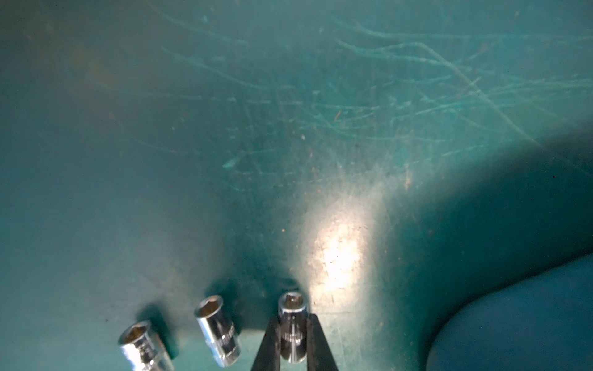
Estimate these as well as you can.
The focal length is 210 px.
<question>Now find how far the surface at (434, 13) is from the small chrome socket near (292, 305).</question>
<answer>111 mm.</answer>
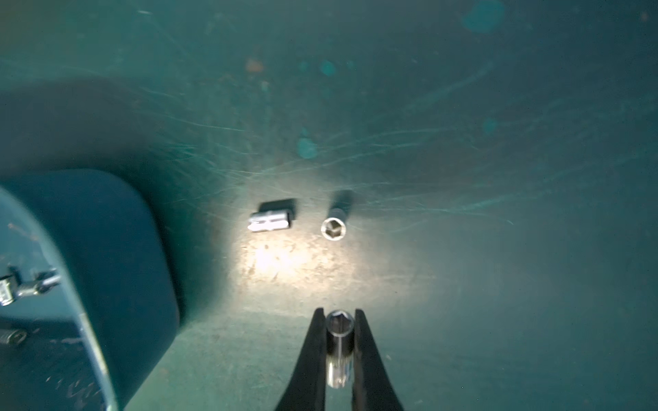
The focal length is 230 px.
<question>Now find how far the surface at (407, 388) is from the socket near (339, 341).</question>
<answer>144 mm.</answer>
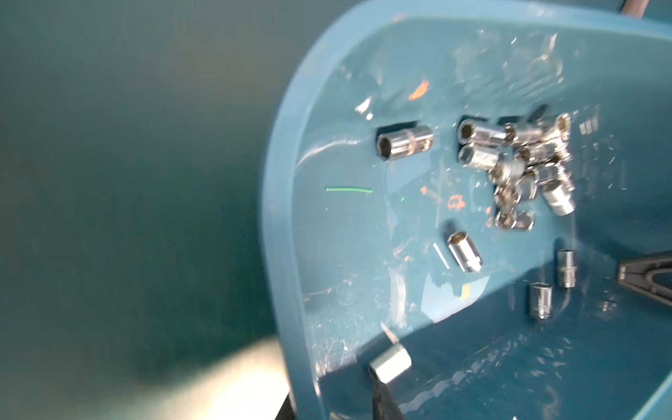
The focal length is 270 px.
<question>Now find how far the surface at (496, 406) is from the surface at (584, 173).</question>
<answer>161 mm.</answer>
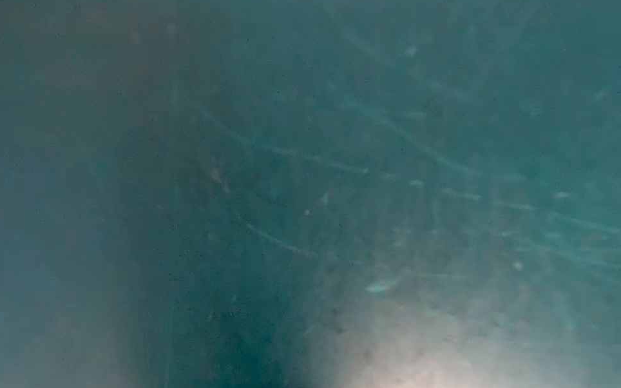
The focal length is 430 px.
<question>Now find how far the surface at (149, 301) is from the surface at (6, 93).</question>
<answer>44 mm.</answer>
